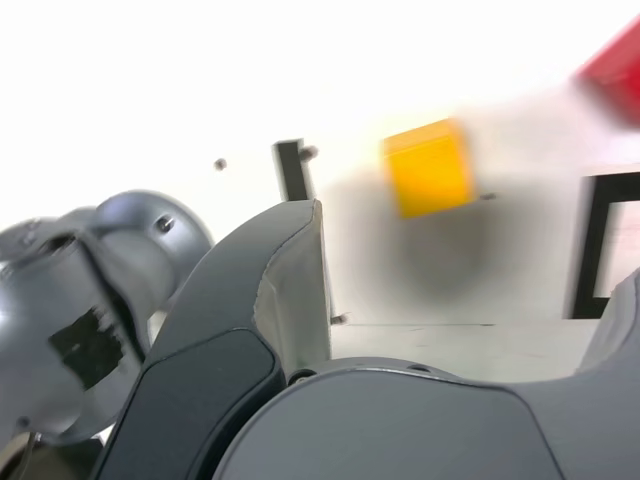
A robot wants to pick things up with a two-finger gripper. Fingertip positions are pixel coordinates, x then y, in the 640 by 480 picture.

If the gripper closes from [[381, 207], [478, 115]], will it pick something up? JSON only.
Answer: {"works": true}

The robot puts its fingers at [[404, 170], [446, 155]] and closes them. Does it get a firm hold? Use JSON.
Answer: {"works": false, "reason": "too_narrow"}

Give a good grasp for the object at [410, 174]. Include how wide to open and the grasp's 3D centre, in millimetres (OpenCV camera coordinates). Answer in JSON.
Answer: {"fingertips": [[374, 176], [479, 148]], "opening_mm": 62, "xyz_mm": [65, -47, 235]}

